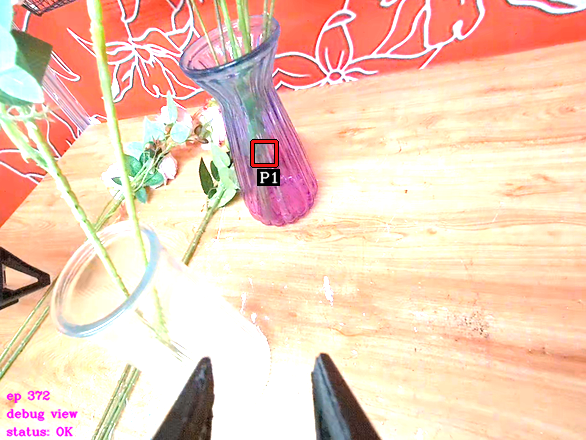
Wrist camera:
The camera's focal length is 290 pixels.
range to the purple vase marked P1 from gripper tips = 25 centimeters
